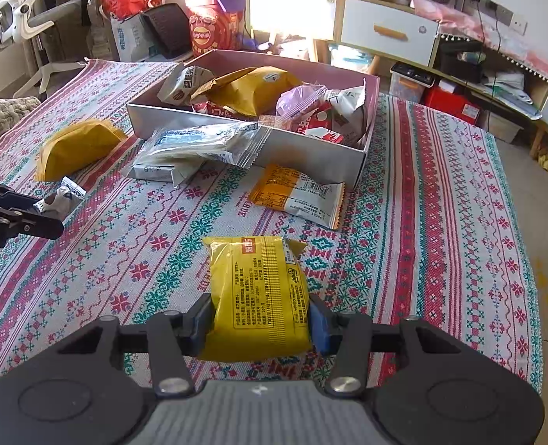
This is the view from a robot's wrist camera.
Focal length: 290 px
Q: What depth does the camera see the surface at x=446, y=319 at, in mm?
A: Approximately 178 mm.
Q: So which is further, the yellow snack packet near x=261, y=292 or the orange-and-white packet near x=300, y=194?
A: My answer is the orange-and-white packet.
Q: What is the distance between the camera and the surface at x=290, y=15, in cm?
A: The surface at x=290, y=15 sits about 97.1 cm away.
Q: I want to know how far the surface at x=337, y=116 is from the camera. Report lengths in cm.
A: 26.4 cm from the camera.
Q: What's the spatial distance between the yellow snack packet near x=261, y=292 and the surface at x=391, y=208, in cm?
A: ~16.9 cm
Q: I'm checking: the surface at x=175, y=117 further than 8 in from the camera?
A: yep
